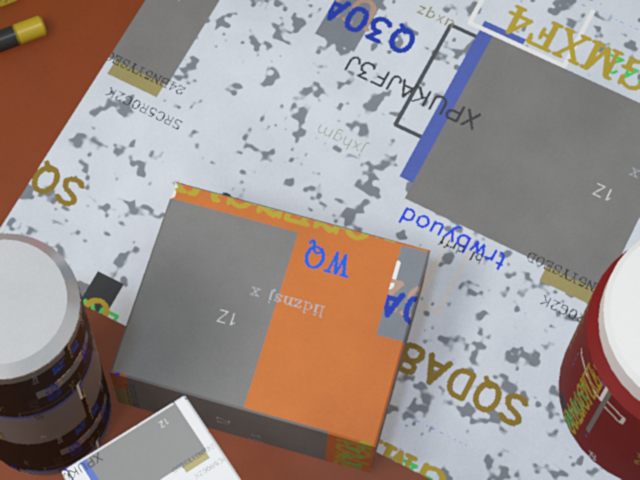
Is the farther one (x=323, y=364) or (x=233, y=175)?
(x=233, y=175)

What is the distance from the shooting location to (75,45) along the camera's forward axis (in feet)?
2.593

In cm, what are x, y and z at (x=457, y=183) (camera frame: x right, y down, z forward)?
(5.9, -2.4, 76.9)

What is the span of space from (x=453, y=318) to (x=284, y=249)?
83 mm

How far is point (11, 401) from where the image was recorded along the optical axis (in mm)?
618

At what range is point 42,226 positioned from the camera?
0.757 meters

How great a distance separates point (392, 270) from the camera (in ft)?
2.326

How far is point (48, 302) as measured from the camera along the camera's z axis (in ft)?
1.974

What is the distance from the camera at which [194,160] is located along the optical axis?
77.0 cm

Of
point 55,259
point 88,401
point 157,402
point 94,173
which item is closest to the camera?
point 55,259

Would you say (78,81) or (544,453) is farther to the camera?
(78,81)

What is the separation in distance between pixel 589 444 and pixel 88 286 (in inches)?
8.55

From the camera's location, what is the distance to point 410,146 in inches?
30.50

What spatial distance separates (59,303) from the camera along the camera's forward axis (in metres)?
0.602

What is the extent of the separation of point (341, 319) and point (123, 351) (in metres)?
0.086

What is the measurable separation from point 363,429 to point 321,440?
2.0 cm

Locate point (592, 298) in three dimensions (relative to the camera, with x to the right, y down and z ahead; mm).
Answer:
(102, 22, 666)
